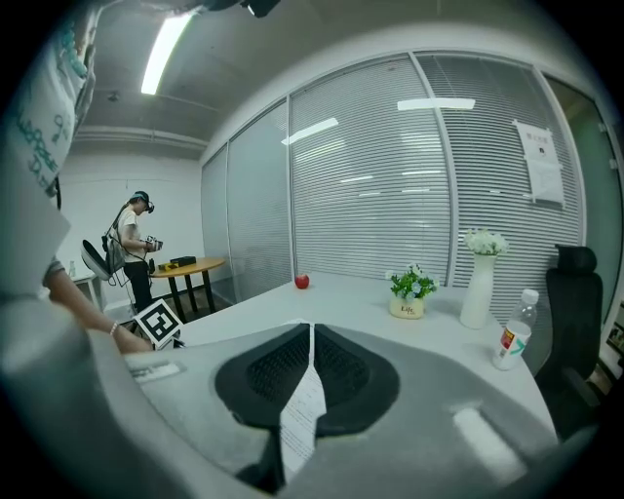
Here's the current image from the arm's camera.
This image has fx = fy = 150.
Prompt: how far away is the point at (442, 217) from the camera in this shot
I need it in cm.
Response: 64.9 centimetres

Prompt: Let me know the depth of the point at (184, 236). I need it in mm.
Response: 2208 millimetres

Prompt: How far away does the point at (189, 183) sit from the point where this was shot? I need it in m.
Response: 2.195 metres

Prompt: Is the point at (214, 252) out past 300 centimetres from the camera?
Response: nope

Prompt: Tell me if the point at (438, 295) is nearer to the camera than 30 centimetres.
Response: nope

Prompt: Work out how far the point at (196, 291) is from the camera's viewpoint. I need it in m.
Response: 2.484 metres

